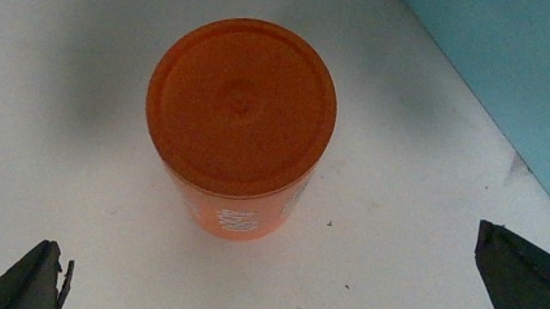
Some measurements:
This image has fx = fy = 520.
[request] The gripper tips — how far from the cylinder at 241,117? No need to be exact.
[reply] 3 centimetres
